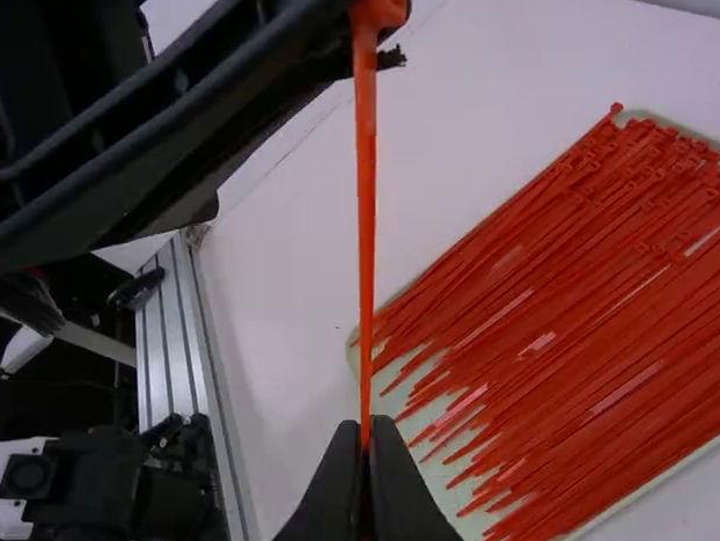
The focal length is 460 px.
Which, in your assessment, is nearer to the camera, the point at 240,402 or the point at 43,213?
the point at 43,213

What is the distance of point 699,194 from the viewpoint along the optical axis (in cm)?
35.7

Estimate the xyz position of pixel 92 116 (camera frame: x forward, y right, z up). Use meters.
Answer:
(0.063, -0.037, 0.021)

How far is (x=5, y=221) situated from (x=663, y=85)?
0.528 metres

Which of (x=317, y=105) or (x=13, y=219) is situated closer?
(x=13, y=219)

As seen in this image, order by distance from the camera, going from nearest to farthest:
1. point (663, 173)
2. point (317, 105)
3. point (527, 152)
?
point (663, 173) → point (527, 152) → point (317, 105)

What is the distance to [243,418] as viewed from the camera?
525mm

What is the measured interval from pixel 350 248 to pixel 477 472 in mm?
303

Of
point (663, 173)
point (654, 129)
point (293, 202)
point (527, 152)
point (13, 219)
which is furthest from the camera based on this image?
point (293, 202)

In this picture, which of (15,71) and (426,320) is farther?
(426,320)

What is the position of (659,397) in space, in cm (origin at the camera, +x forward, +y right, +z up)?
(30.4, 20.5, -8.7)

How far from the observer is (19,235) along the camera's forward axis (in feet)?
0.227

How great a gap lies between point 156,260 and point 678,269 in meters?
0.732

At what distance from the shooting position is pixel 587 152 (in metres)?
0.433

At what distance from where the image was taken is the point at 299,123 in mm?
742

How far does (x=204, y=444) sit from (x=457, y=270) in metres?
0.324

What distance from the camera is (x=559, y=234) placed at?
409mm

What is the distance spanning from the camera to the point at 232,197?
2.543 feet

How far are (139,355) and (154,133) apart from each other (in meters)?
0.675

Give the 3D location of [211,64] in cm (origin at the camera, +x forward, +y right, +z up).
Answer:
(6.3, -2.1, 2.8)

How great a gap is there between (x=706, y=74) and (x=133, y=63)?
1.640 feet

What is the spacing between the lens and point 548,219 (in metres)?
0.424

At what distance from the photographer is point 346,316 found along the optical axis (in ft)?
1.687
